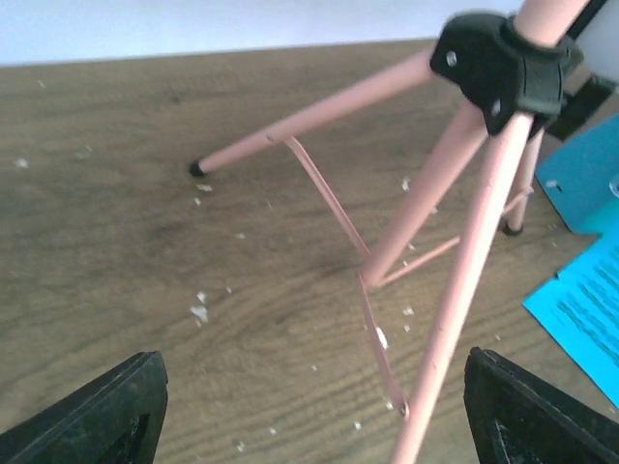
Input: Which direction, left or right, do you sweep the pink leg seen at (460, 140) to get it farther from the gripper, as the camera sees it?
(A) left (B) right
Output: (B)
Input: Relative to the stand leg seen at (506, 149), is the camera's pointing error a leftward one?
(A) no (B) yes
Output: (B)
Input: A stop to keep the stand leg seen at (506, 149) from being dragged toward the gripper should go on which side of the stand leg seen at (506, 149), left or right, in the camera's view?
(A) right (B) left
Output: (B)
